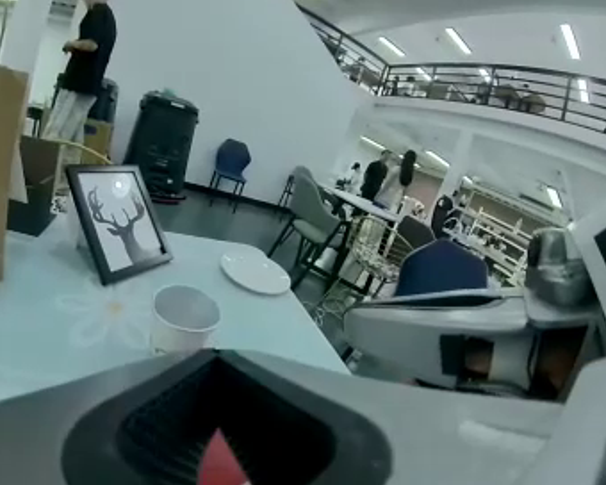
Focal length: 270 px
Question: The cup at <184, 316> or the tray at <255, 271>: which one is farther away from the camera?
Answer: the tray

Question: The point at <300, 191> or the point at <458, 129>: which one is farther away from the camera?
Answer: the point at <458, 129>

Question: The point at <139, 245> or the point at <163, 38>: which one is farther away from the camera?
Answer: the point at <163, 38>

